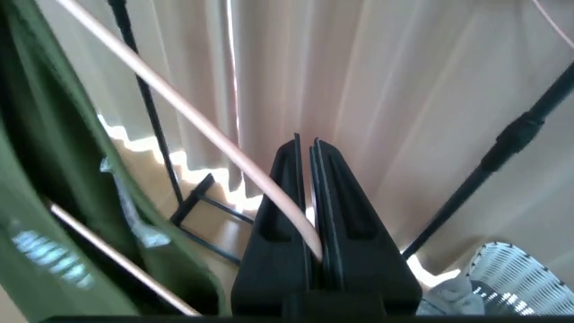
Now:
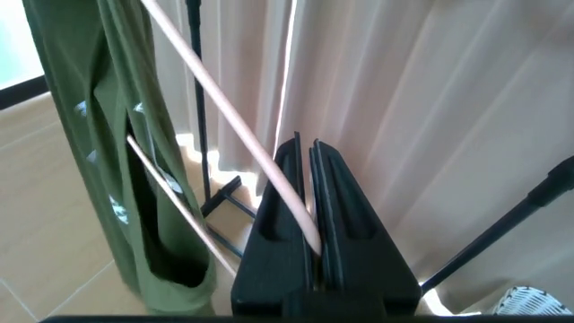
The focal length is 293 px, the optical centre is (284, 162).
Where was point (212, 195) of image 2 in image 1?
[184, 198]
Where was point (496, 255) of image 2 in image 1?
[466, 215]
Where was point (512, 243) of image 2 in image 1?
[479, 202]
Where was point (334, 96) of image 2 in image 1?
[288, 81]
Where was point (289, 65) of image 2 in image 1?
[236, 55]
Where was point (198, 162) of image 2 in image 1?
[163, 166]
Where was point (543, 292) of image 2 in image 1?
[510, 245]
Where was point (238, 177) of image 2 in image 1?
[209, 174]
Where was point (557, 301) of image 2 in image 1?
[522, 250]
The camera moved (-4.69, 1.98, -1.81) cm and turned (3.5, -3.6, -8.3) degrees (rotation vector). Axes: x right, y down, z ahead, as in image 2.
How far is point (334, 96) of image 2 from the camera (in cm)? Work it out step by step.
In image 1: (288, 81)
Lens distortion: small
Without the rotation = (288, 81) rotated by (-3.5, 3.6, 8.3) degrees = (316, 102)
Shift in x = 316 - 334 = -18 px
Pixels from centre = 316 - 284 = 32 px
Depth = (focal length * move right - pixels from centre * move ahead) / shift = (293 * (-4.69) - 32 * (-1.81)) / (-18) = (-1374.17 - (-57.92)) / (-18) = -1316.25 / (-18) = 73.1 cm
